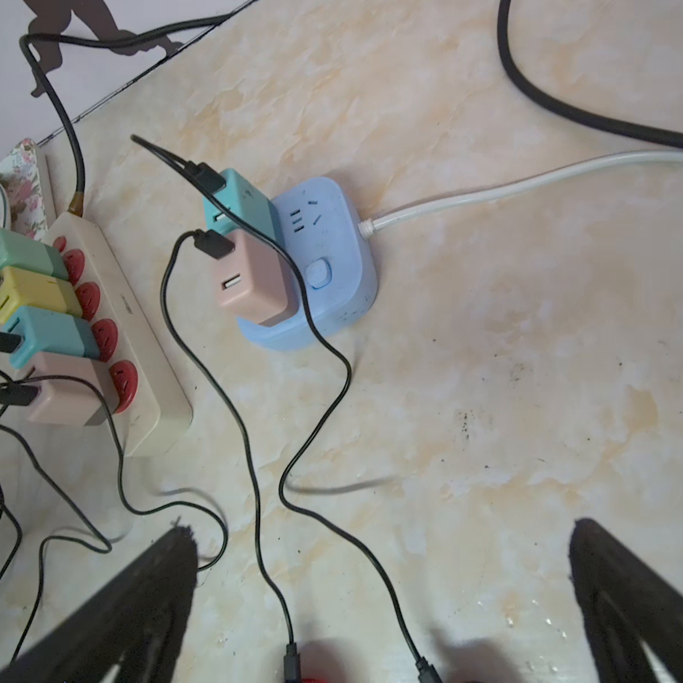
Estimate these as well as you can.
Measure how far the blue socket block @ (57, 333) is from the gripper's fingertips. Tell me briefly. Straight-line range from the fingertips to the blue socket block @ (57, 333): 29.9 centimeters.
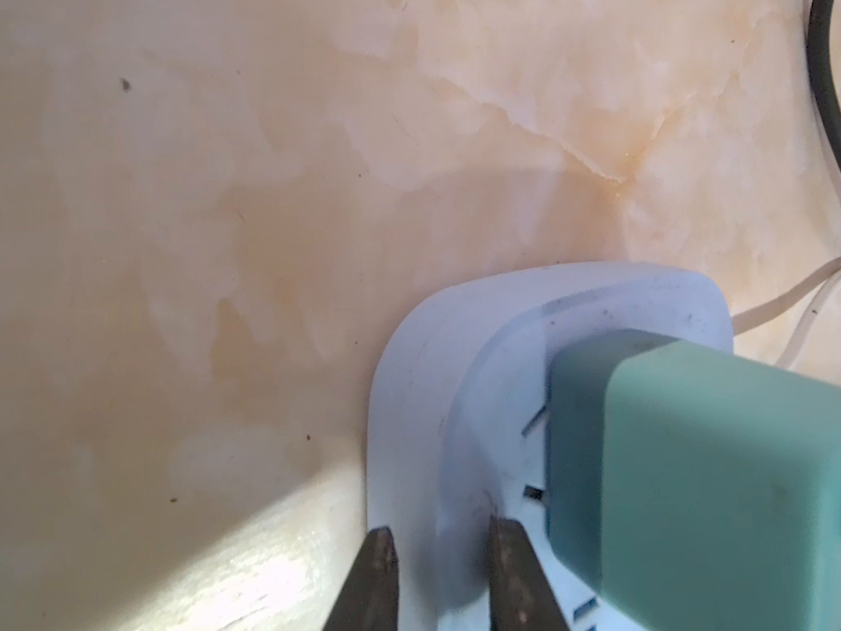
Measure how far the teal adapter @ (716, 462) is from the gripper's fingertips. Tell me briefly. Straight-line range from the fingertips to the teal adapter @ (716, 462): 5.0 centimeters.
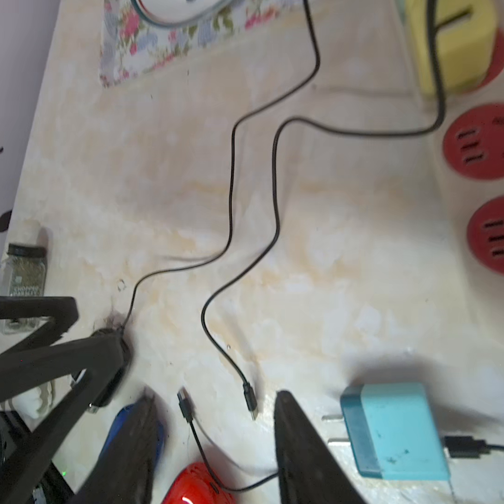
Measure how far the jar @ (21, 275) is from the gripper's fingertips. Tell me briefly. Straight-line range from the fingertips to the jar @ (21, 275): 39.3 centimeters.
